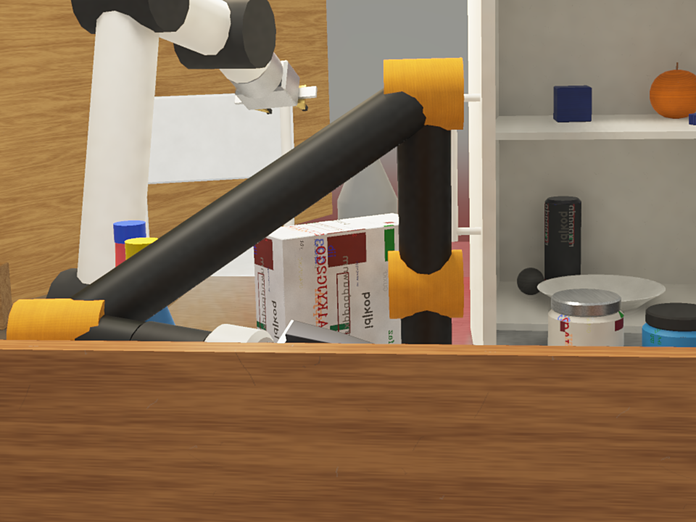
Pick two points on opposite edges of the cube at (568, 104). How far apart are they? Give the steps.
Actual size ≈ 5.2 cm
Endpoints: (553, 104), (591, 104)
Size in the image = 591 - 553 = 38 px
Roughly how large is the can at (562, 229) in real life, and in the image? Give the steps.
Actual size ≈ 11.7 cm
Endpoints: (562, 196), (562, 276)
Size in the image = 276 - 196 = 80 px
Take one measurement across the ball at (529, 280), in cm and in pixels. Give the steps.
Actual size ≈ 3.9 cm
Endpoints: (525, 293), (535, 268)
Size in the image = √((535 - 525)² + (293 - 268)²) = 27 px
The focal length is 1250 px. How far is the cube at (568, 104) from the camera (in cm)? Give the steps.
Depth = focal length · actual size / size in the image = 1250 · 5.2 / 38 = 171.1 cm
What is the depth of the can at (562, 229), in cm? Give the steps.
Depth = focal length · actual size / size in the image = 1250 · 11.7 / 80 = 182.8 cm
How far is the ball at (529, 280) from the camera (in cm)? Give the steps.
Depth = focal length · actual size / size in the image = 1250 · 3.9 / 27 = 180.6 cm
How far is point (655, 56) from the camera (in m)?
1.799
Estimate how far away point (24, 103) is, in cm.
469.3
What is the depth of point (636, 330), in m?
1.619
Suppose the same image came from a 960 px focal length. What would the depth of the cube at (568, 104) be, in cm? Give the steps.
Depth = focal length · actual size / size in the image = 960 · 5.2 / 38 = 131.4 cm
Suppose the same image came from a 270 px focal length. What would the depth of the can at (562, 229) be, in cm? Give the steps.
Depth = focal length · actual size / size in the image = 270 · 11.7 / 80 = 39.5 cm
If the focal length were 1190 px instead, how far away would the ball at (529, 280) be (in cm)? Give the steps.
Depth = focal length · actual size / size in the image = 1190 · 3.9 / 27 = 171.9 cm
